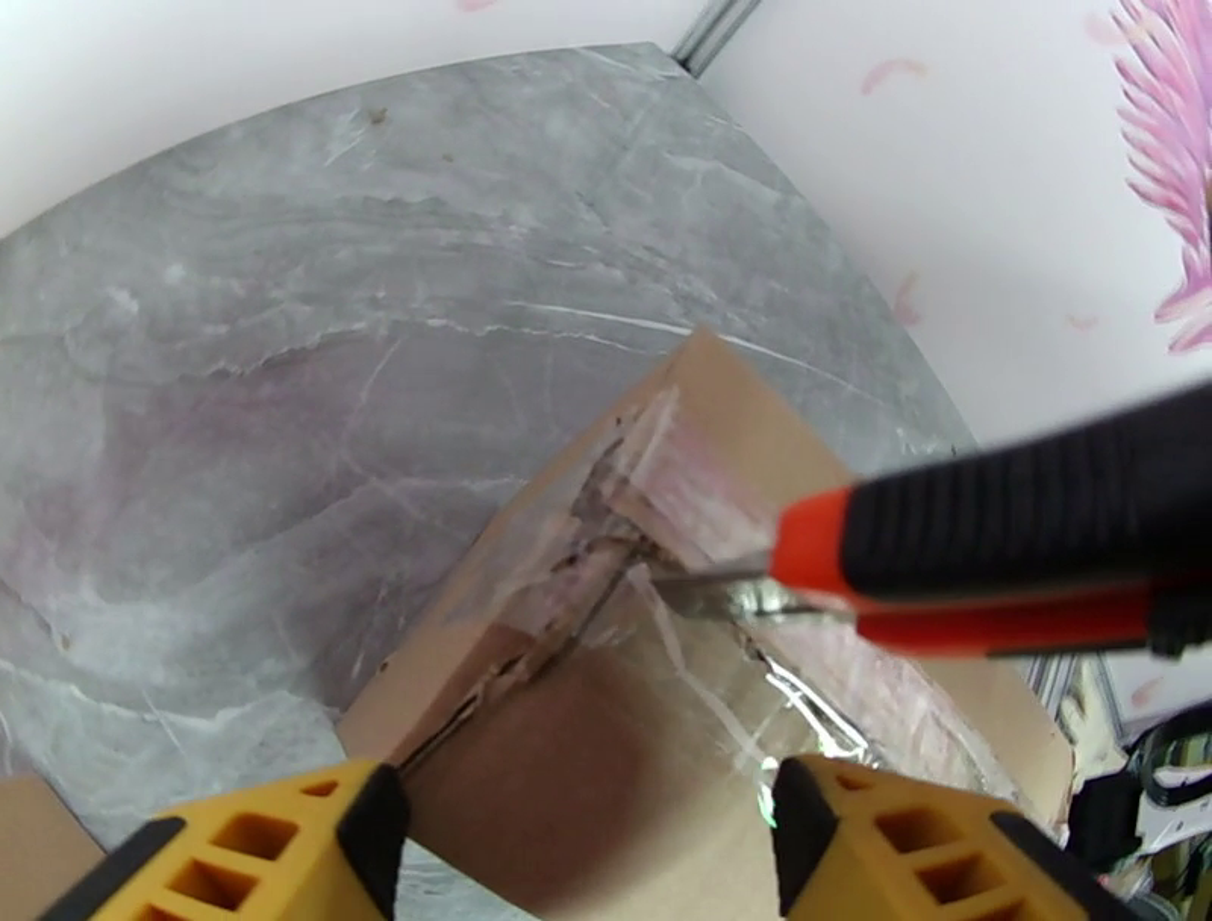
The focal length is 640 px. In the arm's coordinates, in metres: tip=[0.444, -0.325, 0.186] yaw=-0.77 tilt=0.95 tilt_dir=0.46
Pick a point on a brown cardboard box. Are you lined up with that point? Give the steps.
Brown cardboard box: at (587, 739)
Going straight down, the gripper lands at: (581, 782)
Gap right in the image: about 0.001 m
Gap up in the image: about 0.008 m
Image right, in the arm's axes = (cos(yaw), sin(yaw)) = (cos(-0.77), sin(-0.77)) = (0.718, -0.696)
Image up, in the arm's axes = (-sin(yaw), cos(yaw)) = (0.696, 0.718)
Move = gap right * image right + gap up * image up = 0.001 * (0.718, -0.696) + 0.008 * (0.696, 0.718) = (0.006, 0.005) m
Target = tip + move = (0.444, -0.325) + (0.006, 0.005) = (0.450, -0.320) m
Distance to move = sqrt(0.006^2 + 0.005^2) = 0.008 m
Lined up (within 0.02 m)? 0.008 < 0.02, so yes
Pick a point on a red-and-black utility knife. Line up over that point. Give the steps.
Red-and-black utility knife: at (1067, 541)
Going straight down, the gripper lands at: (581, 782)
Gap right in the image: about 0.002 m
Gap up in the image: about 0.019 m
Image right, in the arm's axes = (cos(yaw), sin(yaw)) = (cos(-0.77), sin(-0.77)) = (0.718, -0.696)
Image up, in the arm's axes = (-sin(yaw), cos(yaw)) = (0.696, 0.718)
Move = gap right * image right + gap up * image up = 0.002 * (0.718, -0.696) + 0.019 * (0.696, 0.718) = (0.015, 0.012) m
Target = tip + move = (0.444, -0.325) + (0.015, 0.012) = (0.459, -0.313) m
Distance to move = sqrt(0.015^2 + 0.012^2) = 0.019 m
Already lined up (within 0.02 m)? 0.019 < 0.02, so yes
